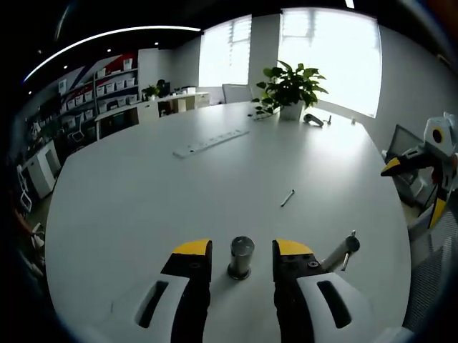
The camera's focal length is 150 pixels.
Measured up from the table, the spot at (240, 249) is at 0.06m.
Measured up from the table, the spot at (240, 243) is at 0.06m.
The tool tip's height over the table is 0.06m.
